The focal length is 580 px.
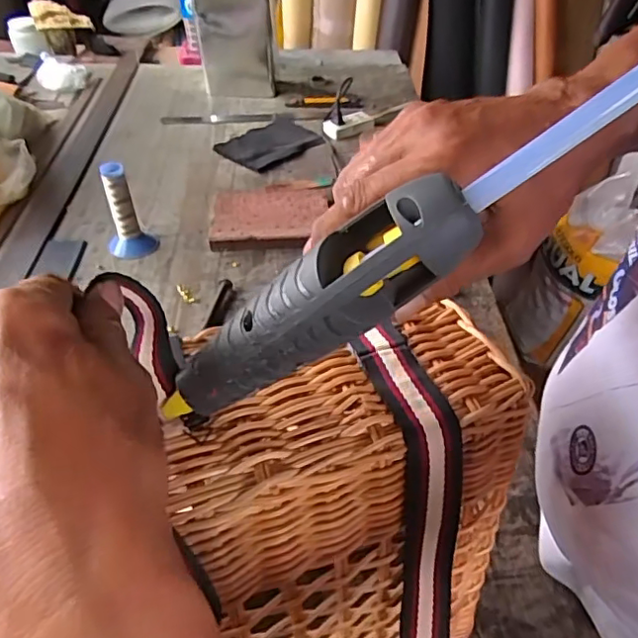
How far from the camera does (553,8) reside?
214.0cm

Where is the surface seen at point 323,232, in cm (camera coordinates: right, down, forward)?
(0.4, -3.9, 26.0)

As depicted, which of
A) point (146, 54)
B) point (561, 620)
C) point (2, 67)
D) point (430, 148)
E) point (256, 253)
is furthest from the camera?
point (146, 54)

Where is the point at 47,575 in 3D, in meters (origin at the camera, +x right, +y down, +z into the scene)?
(-0.062, 0.060, 0.144)

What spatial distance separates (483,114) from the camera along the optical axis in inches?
9.43

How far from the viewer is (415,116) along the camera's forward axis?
0.243 metres

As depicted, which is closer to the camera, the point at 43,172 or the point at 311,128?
the point at 43,172

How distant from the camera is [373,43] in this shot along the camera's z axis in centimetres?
198.3

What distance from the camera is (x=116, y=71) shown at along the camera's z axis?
147.7 centimetres

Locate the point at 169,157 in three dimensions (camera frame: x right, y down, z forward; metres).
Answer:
(-0.279, -0.312, 1.159)

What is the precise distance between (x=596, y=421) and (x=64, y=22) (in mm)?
1663

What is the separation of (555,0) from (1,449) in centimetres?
254.7

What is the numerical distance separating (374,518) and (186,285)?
2.037ft

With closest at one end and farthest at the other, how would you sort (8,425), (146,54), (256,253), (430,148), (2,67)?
(8,425) → (430,148) → (256,253) → (2,67) → (146,54)

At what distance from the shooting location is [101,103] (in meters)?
1.372

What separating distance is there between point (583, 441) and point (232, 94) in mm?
1270

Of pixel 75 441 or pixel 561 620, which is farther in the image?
pixel 561 620

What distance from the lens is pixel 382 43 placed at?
203.2cm

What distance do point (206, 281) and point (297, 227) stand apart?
170mm

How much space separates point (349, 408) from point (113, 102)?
132.2cm

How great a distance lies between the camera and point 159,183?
1.093 meters

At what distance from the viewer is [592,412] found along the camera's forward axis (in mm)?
333

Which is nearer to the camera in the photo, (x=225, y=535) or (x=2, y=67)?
(x=225, y=535)
